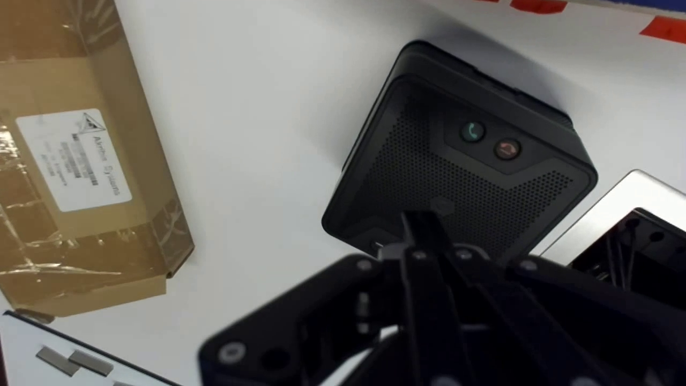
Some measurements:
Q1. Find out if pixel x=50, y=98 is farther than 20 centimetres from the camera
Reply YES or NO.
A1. YES.

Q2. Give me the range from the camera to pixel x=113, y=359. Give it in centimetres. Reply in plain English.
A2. In camera coordinates, pixel x=113, y=359 has a depth of 56.7 centimetres.

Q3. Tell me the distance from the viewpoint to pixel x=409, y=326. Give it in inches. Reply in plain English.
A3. Pixel x=409, y=326 is at a depth of 3.4 inches.

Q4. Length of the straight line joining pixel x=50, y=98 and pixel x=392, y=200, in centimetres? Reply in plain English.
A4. As the crow flies, pixel x=50, y=98 to pixel x=392, y=200 is 23.7 centimetres.

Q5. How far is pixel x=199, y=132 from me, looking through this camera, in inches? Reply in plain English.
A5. The estimated depth of pixel x=199, y=132 from the camera is 13.0 inches.

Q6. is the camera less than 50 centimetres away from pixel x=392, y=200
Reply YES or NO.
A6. YES.

